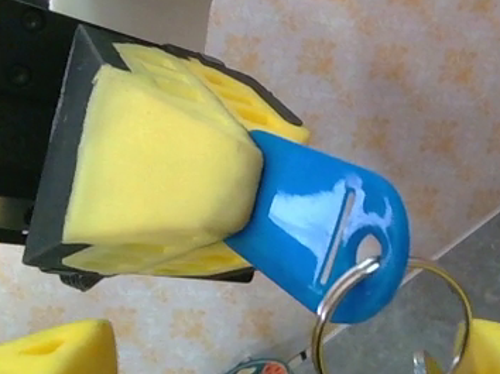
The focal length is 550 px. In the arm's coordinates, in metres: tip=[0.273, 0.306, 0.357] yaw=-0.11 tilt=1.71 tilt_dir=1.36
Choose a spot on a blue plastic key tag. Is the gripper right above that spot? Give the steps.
Blue plastic key tag: at (328, 213)
Spot straight below the gripper: below the picture
Error right in the picture ≈ 0.021 m
Error up in the picture ≈ -0.005 m (measured in the arm's xy plane; from this camera angle, the point appears above the landing spot)
Picture right, in the arm's axes = (cos(yaw), sin(yaw)) = (cos(-0.11), sin(-0.11)) = (0.994, -0.110)
Picture up, in the arm's axes = (-sin(yaw), cos(yaw)) = (0.110, 0.994)
Move = error right × picture right + error up × picture up = 0.021 × (0.994, -0.110) + (-0.005) × (0.110, 0.994) = (0.020, -0.007) m
Target = tip + move = (0.273, 0.306) + (0.020, -0.007) = (0.293, 0.299) m
Length of the move = √(0.020² + (-0.007)²) = 0.021 m
Lined up (within 0.02 m)? 0.021 ≥ 0.02, so no
